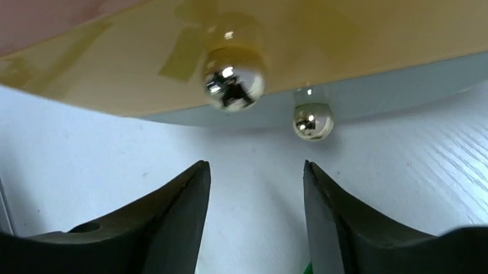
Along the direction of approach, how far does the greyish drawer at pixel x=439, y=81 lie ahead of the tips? 2.5cm.
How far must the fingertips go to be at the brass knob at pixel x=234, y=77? 5.3cm.
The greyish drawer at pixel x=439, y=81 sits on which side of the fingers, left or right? Right.
